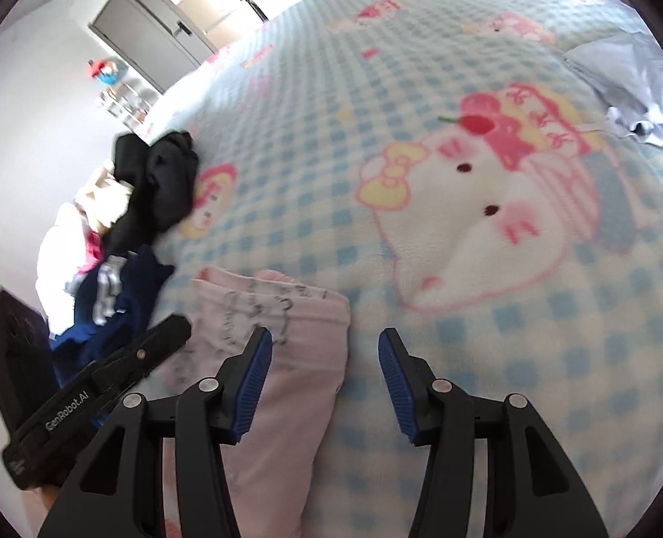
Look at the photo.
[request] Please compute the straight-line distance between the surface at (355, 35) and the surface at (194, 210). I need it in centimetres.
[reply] Straight line: 43.2 centimetres.
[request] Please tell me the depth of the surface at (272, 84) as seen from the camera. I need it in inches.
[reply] It's 15.8 inches away.
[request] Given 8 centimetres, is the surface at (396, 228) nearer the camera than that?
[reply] nope
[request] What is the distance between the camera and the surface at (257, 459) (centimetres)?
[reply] The depth is 10.7 centimetres.
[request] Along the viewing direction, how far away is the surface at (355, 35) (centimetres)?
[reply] It's about 36.0 centimetres away.
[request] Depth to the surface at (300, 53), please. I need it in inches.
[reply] About 16.7 inches from the camera.
